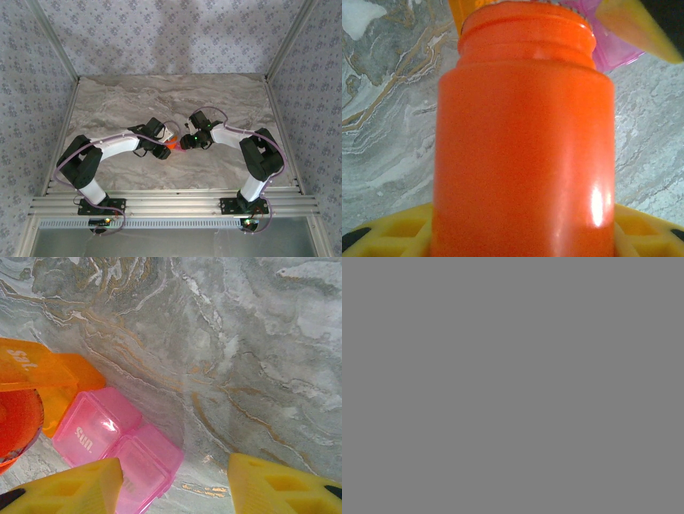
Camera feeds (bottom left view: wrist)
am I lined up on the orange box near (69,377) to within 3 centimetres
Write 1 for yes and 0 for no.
0

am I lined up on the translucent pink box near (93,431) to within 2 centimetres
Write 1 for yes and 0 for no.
0

